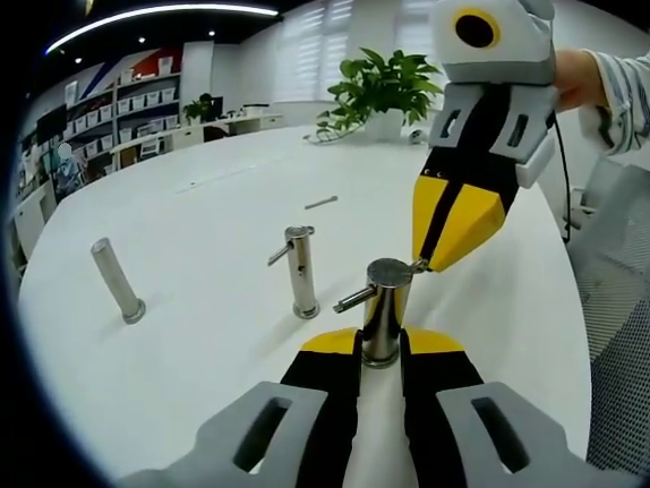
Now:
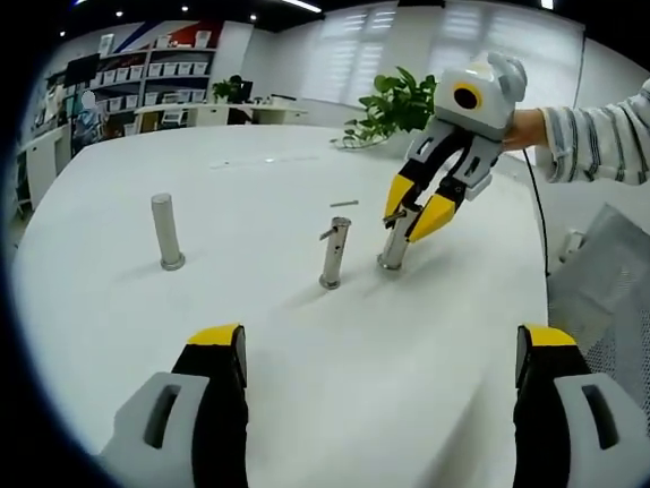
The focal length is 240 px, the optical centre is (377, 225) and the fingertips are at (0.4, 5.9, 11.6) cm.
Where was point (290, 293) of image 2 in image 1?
[259, 333]
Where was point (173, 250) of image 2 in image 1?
[129, 300]
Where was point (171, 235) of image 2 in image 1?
[121, 283]
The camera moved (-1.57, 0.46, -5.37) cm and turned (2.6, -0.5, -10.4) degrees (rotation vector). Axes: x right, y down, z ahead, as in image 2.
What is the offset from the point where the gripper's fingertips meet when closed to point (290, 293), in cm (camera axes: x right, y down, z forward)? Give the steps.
Match in image 1: (259, 333)
Lens distortion: too large to triangulate
Estimated depth ≈ 18.2 cm
Right of the camera ≈ -7.1 cm
Down from the camera ≈ 5.6 cm
Offset = (right, down, depth) - fingertips = (-7.1, 5.6, 18.2) - (0.4, 5.9, 11.6) = (-7.5, -0.3, 6.6) cm
Between the fingers? no
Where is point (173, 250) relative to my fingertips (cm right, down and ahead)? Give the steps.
Match in image 1: (129, 300)
Lens distortion: too large to triangulate
Estimated depth ≈ 15.1 cm
Right of the camera ≈ -17.6 cm
Down from the camera ≈ 2.2 cm
Offset = (right, down, depth) - fingertips = (-17.6, 2.2, 15.1) - (0.4, 5.9, 11.6) = (-18.0, -3.7, 3.5) cm
Between the fingers? no
